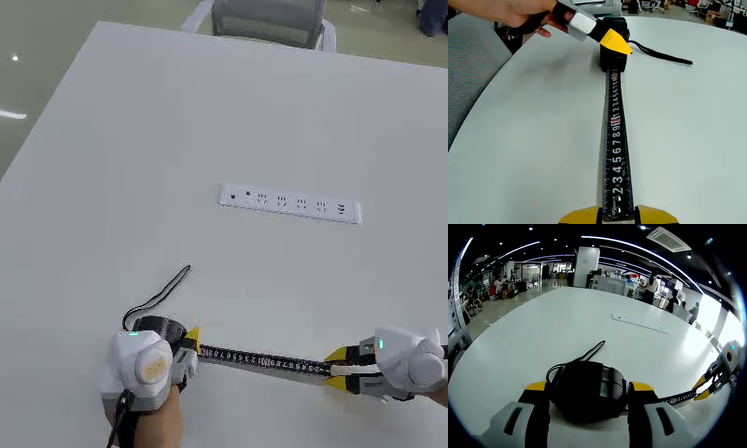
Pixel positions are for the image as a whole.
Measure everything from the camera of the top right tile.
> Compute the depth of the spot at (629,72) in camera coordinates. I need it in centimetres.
Looks like 28.1 cm.
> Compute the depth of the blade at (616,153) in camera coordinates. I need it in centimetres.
Looks like 15.4 cm.
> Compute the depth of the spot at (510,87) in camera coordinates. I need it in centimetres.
Looks like 28.5 cm.
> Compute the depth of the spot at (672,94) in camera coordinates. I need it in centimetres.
Looks like 23.1 cm.
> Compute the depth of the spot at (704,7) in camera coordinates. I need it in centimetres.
Looks like 338.0 cm.
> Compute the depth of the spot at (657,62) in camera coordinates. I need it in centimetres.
Looks like 30.2 cm.
